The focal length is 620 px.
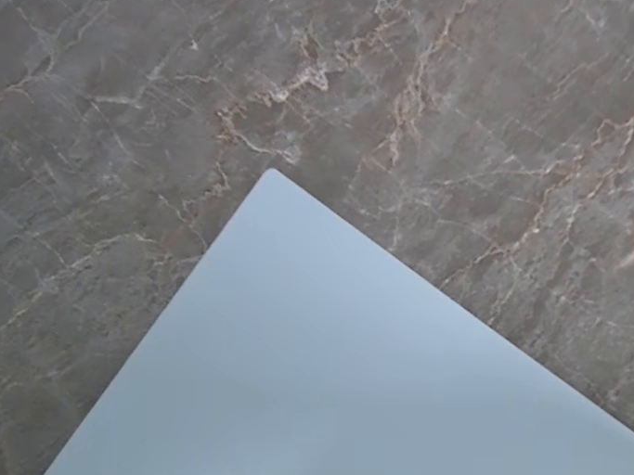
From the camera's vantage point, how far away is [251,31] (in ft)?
0.745

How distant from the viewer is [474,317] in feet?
0.622

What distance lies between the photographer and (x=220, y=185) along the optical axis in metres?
0.215

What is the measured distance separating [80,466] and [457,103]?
15.7 centimetres

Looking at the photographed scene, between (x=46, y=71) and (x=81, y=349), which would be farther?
(x=46, y=71)

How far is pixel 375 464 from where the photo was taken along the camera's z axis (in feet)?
0.602

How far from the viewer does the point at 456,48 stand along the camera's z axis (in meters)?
0.214

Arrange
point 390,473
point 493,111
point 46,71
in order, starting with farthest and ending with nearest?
point 46,71, point 493,111, point 390,473

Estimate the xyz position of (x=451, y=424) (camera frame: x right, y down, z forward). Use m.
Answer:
(0.041, 0.053, 0.182)

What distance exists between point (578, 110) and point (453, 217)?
2.15 inches

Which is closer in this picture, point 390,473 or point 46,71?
point 390,473

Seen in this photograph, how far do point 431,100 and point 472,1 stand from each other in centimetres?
3.6

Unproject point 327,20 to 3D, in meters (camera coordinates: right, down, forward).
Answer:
(0.006, -0.065, 0.224)

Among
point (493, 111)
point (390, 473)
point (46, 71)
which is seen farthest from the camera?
point (46, 71)

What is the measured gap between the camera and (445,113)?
0.686 feet

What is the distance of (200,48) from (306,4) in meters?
0.037

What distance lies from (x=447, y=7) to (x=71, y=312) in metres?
0.150

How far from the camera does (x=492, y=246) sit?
0.195m

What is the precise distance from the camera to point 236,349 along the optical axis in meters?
0.200

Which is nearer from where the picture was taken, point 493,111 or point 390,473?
point 390,473

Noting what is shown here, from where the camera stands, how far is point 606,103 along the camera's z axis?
0.201 m

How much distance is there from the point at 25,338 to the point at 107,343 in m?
0.024

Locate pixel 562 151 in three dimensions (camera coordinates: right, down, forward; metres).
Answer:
(0.081, -0.027, 0.199)
